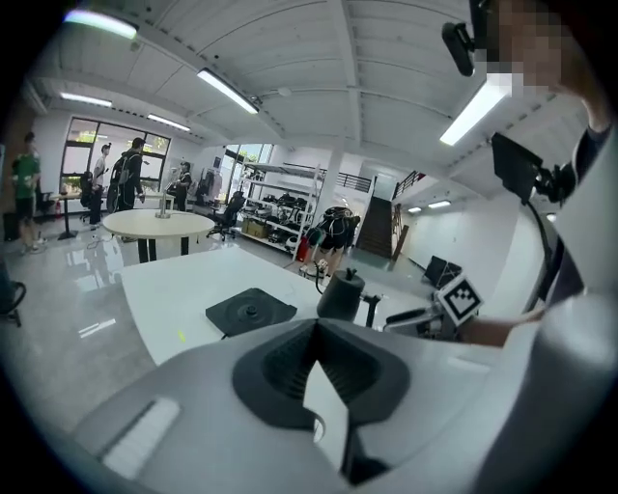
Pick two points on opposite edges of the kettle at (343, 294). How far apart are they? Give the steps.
Real size: about 10.9 cm
Opposite edges: (325, 289), (360, 299)
Size in the image = sqrt((360 - 325)^2 + (299 - 289)^2) = 36 px
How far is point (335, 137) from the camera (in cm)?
281.3
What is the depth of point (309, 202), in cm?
268.3
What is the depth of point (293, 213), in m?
2.79
